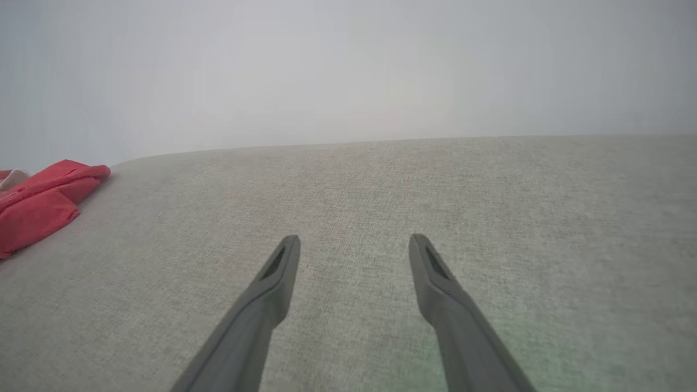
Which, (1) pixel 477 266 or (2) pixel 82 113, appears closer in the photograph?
(1) pixel 477 266

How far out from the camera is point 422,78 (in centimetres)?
40.5

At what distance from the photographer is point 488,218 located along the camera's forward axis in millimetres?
159

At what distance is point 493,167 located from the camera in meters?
0.204

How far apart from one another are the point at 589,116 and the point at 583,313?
38.7cm

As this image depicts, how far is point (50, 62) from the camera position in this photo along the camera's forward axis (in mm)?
610

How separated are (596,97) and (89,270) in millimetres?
587

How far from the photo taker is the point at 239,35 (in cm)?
44.4

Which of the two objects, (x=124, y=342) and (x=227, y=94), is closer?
(x=124, y=342)

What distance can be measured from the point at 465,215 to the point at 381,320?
84 millimetres

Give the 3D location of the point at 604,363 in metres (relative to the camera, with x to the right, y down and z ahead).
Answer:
(0.091, 0.060, 0.091)

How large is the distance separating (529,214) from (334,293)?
0.395 ft

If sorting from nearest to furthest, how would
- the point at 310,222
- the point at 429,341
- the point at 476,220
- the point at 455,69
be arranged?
1. the point at 429,341
2. the point at 476,220
3. the point at 310,222
4. the point at 455,69

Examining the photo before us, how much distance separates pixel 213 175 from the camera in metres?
0.305

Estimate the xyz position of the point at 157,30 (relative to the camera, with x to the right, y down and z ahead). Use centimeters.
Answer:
(-34.7, -30.3, 48.0)

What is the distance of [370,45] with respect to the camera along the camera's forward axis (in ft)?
1.309

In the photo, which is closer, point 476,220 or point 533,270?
point 533,270

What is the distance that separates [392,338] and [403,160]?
6.38 inches

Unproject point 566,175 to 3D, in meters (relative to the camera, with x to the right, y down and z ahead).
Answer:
(0.149, -0.013, 0.180)

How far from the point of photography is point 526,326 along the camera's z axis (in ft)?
0.350

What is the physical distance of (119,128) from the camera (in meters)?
0.677

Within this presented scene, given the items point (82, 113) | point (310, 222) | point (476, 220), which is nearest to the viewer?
point (476, 220)

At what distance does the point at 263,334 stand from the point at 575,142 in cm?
26.7
